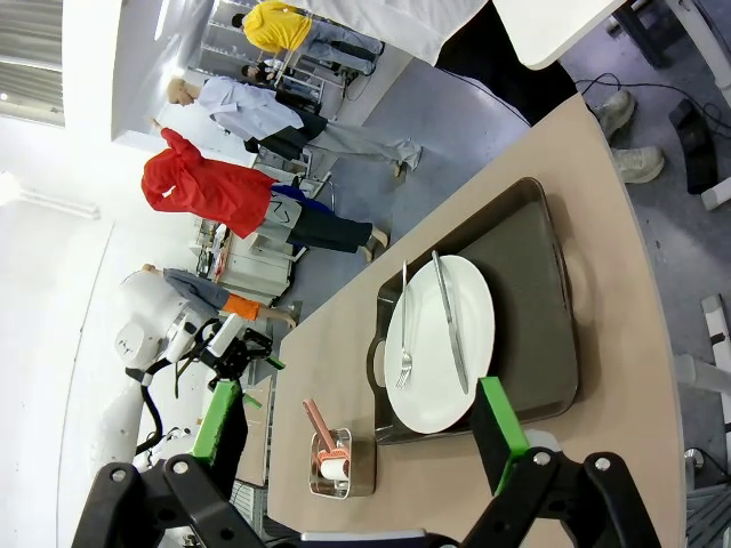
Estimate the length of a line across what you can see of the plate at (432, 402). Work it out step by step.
True size ≈ 25.5 cm
Opposite edges: (423, 433), (455, 256)
Apparent size = √((455 - 423)² + (433 - 256)²) = 180 px
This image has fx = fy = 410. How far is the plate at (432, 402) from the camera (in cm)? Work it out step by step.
Depth = focal length · true size / apparent size = 410 · 25.5 / 180 = 58.1 cm
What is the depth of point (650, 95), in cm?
110.8
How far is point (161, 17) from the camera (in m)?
3.445
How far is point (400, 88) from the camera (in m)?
3.160
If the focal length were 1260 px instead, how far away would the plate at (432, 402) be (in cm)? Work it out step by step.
Depth = focal length · true size / apparent size = 1260 · 25.5 / 180 = 178.5 cm
